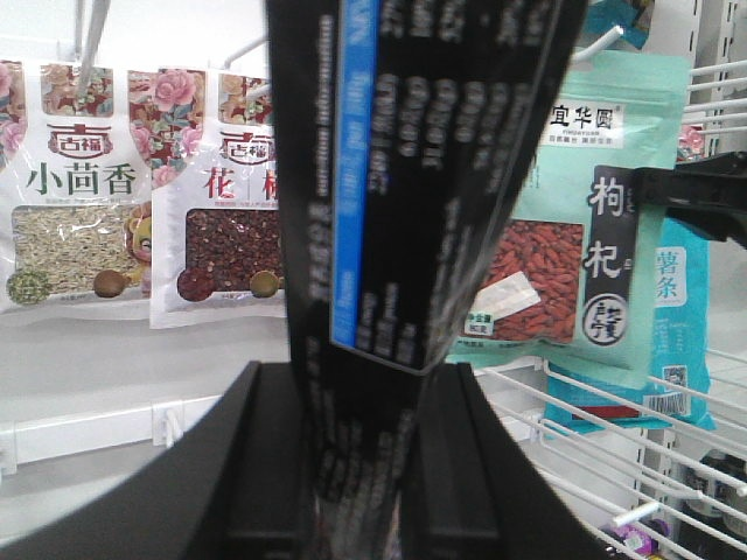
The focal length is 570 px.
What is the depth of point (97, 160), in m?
0.425
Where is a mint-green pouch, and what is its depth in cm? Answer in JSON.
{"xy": [577, 247], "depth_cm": 33.7}
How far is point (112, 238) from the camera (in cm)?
43.2
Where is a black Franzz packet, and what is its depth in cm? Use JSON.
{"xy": [413, 104], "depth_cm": 5.4}
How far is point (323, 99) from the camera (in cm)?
5.7
